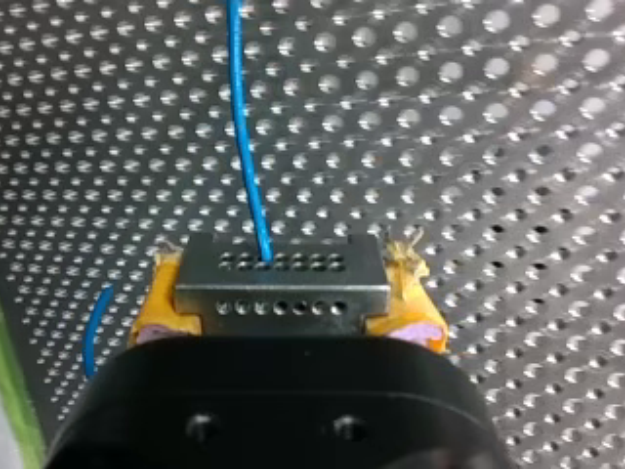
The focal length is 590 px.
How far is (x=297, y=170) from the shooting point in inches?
13.52

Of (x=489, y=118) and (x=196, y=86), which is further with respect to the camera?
(x=196, y=86)

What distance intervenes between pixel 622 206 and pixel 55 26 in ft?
1.107

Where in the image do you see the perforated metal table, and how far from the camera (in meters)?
(551, 147), 0.290 meters

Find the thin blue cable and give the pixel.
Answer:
(245, 137)

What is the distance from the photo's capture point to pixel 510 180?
303 mm

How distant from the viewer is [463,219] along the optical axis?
0.319 meters

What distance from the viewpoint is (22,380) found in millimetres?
527

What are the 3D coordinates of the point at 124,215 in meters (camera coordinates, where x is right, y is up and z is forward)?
(-0.131, 0.013, 0.405)

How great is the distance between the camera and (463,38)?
0.285m

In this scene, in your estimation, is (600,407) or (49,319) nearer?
(600,407)

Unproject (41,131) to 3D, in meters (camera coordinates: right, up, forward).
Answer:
(-0.187, 0.071, 0.402)

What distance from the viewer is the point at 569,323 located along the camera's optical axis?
1.054 ft

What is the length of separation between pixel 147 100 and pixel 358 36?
0.458 ft

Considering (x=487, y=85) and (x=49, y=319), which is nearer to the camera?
(x=487, y=85)

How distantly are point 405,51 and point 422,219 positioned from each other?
8.9cm

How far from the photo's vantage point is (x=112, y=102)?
0.373m

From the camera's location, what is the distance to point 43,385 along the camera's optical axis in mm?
518

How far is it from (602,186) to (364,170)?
0.117 meters

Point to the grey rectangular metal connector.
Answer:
[280, 276]
